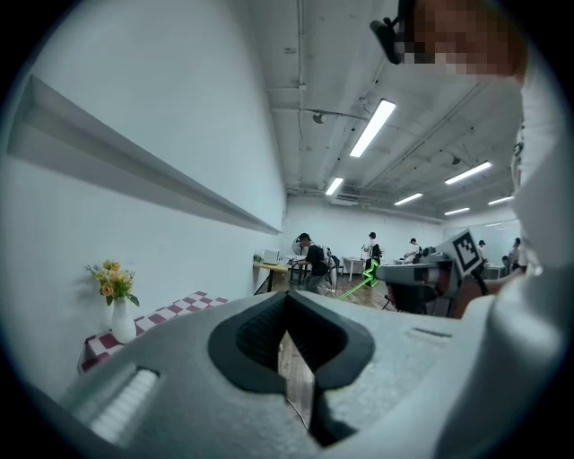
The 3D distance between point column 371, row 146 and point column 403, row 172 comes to 1.79 metres.
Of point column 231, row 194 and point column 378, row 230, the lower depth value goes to point column 231, row 194.
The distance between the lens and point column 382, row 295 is 3.01 metres.
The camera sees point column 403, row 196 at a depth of 4.30 metres.
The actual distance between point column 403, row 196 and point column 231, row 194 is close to 6.05 metres.
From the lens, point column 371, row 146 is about 2.45 metres away.
